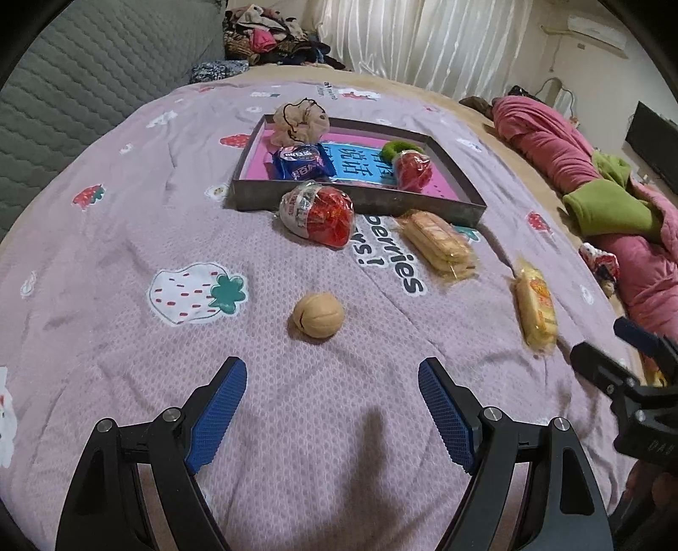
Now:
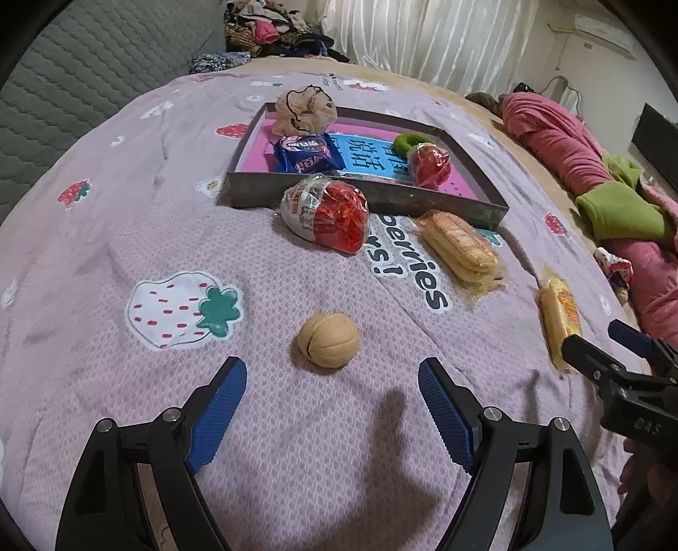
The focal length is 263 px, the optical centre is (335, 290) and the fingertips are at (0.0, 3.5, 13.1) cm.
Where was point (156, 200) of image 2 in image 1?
[168, 203]
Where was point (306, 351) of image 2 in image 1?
[299, 323]
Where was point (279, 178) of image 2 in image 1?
[277, 184]
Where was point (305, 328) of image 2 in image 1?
[298, 305]
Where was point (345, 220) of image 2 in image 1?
[333, 219]
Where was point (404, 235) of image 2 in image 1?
[387, 232]
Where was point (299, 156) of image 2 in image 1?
[295, 165]
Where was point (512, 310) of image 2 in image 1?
[485, 295]
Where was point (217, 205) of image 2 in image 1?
[224, 208]
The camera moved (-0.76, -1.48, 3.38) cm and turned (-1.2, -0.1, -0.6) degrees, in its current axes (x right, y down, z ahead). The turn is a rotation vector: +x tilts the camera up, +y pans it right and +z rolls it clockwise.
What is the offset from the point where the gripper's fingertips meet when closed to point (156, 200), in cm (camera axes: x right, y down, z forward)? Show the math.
Match in image 1: (168, 203)
Lens distortion: too large to triangulate
Depth ≈ 20.1 cm
Right of the camera ≈ -17.5 cm
Down from the camera ≈ -8.8 cm
From the fingertips = (right, down, depth) − fingertips = (-17.5, -8.8, 20.1) − (0.0, 3.5, 13.1) = (-17.5, -12.3, 7.0) cm
Between the fingers? no
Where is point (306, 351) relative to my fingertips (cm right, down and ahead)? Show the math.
Match in image 1: (299, 323)
Lens distortion: small
With the camera's turn undone = (299, 323) rotated by (1.2, 0.1, 0.6) degrees = (299, 317)
Shift in y = 317 − 351 = -34 px
Pixels from centre = 317 − 290 = 27 px
Depth = (focal length × move down − pixels from centre × move ahead) / shift = (263 × (-1.48) − 27 × 3.38) / (-34) = (-389.24 − 91.26) / (-34) = -480.5 / (-34) = 14.1 cm
Right of the camera = (x − centre x) × depth / focal length = (306 − 335) × 14.1 / 263 = -1.6 cm
Down from the camera = (y − centre y) × depth / focal length = (351 − 290) × 14.1 / 263 = 3.3 cm
From the fingertips = (right, down, depth) − fingertips = (-1.6, 3.3, 14.1) − (0.0, 3.5, 13.1) = (-1.6, -0.2, 1.0) cm
Between the fingers? maybe
